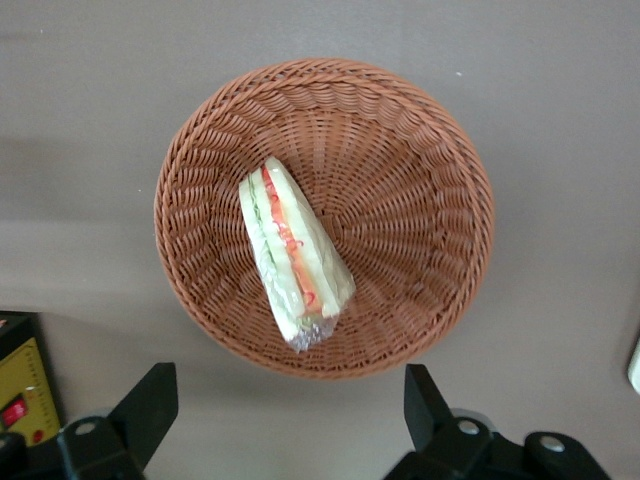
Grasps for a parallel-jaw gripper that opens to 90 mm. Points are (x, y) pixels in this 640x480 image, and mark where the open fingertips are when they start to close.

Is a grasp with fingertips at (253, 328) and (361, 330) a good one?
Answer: No

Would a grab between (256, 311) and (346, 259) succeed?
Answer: Yes

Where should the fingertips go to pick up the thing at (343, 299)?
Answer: [[256, 313], [344, 249]]

